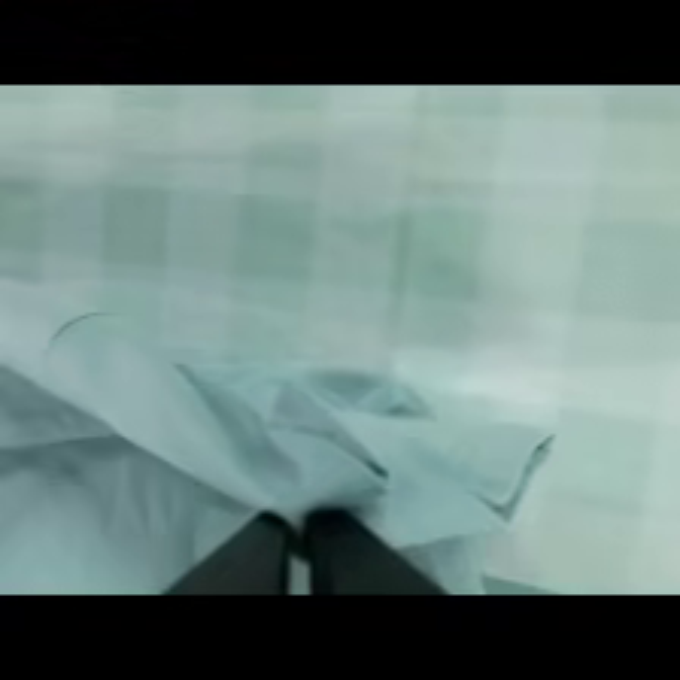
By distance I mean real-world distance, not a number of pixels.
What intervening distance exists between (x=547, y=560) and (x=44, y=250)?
0.305 m

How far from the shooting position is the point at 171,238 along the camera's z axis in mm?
364

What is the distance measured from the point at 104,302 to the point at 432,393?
18.4cm

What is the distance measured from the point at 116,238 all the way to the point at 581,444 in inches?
10.00

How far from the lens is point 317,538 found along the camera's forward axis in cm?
16.9

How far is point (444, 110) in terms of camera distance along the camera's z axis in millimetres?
309

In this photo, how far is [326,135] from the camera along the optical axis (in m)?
0.329

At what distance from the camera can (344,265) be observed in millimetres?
332

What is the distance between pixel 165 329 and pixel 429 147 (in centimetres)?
16.1

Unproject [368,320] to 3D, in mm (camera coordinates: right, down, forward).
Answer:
(35, -27, 330)

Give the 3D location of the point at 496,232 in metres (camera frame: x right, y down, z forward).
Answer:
(0.088, -0.064, 0.306)

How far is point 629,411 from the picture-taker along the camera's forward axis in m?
0.292

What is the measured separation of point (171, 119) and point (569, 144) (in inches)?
7.63

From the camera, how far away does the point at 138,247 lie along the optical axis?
37.1 centimetres

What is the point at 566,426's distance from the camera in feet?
0.988

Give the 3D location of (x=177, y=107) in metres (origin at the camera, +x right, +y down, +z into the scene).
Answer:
(-0.060, -0.139, 0.358)

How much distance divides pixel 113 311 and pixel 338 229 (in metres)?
0.133

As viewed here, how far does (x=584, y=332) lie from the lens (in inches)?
11.66
